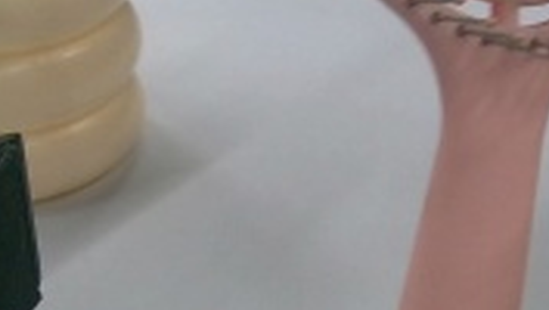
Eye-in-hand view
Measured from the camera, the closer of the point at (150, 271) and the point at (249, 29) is the point at (150, 271).
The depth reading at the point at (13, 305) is 8.7 cm.
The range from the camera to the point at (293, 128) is 32.0 cm.
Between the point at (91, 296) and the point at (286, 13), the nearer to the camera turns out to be the point at (91, 296).
